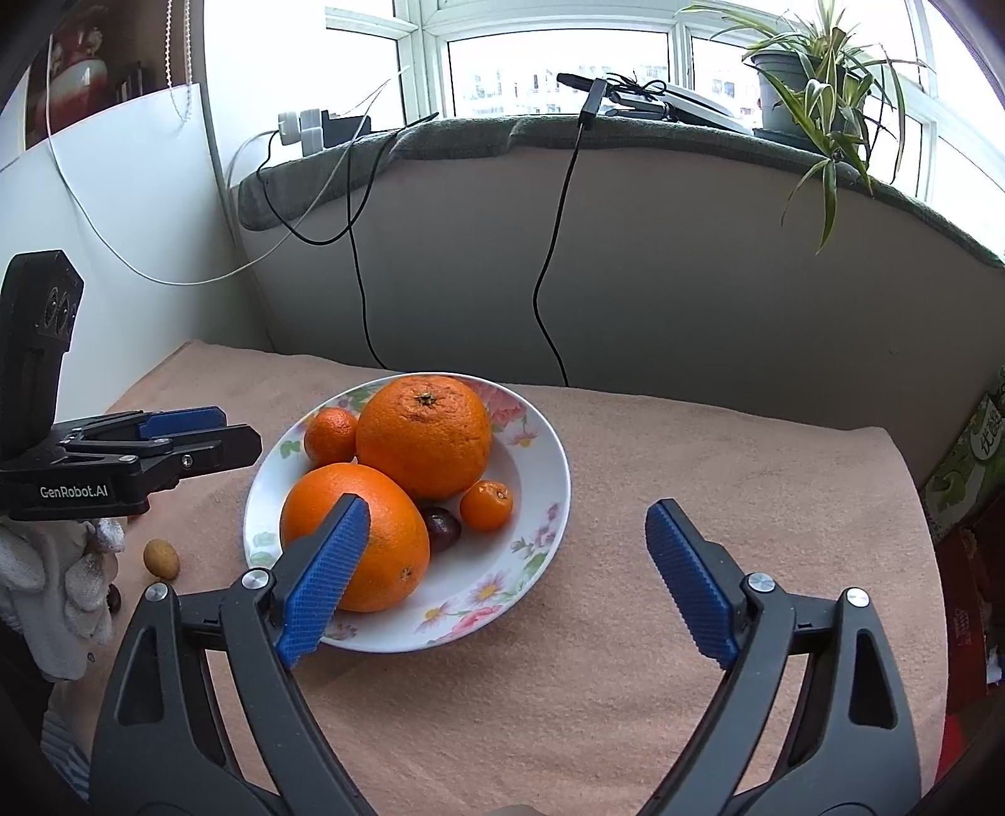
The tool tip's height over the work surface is 0.07 m.
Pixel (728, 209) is 0.12 m above the work surface.
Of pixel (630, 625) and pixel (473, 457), pixel (630, 625) is lower.
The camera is 0.18 m above the work surface.
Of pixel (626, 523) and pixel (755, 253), pixel (626, 523) is lower.
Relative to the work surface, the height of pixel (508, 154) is 0.15 m.
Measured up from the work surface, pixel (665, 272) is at 0.05 m.
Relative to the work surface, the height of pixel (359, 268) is 0.04 m.
